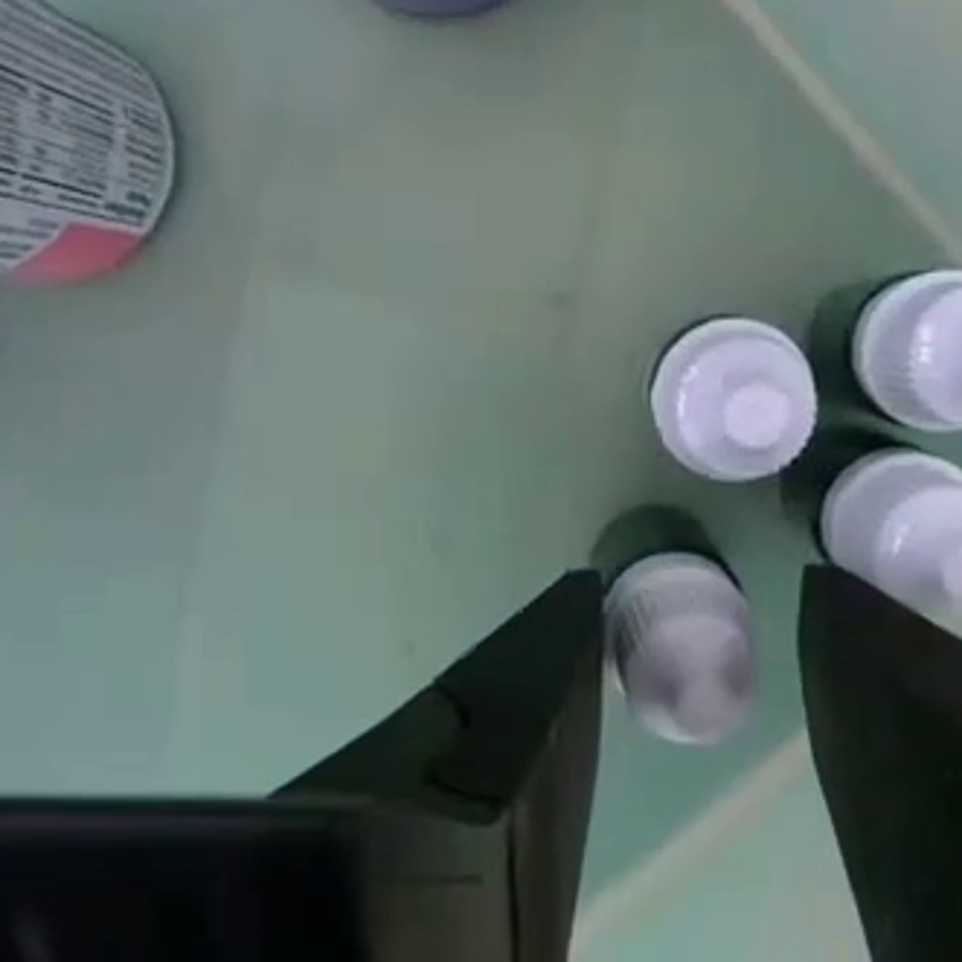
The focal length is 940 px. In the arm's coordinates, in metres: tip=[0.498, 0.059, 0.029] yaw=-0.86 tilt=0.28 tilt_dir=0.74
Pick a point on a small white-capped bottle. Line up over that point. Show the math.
Small white-capped bottle: pixel (678, 637)
Where the gripper would land: (711, 613)
Error right in the image ≈ -0.005 m
Error up in the image ≈ 0.000 m
Image right, in the arm's axes = (cos(yaw), sin(yaw)) = (cos(-0.86), sin(-0.86)) = (0.652, -0.758)
Image up, in the arm's axes = (-sin(yaw), cos(yaw)) = (0.758, 0.652)
Move = error right × image right + error up × image up = -0.005 × (0.652, -0.758) + 0.000 × (0.758, 0.652) = (-0.003, 0.004) m
Target = tip + move = (0.498, 0.059) + (-0.003, 0.004) = (0.495, 0.063) m
Distance to move = √((-0.003)² + 0.004²) = 0.005 m
Lined up to begin with (within 0.02 m)? 0.005 < 0.02, so yes
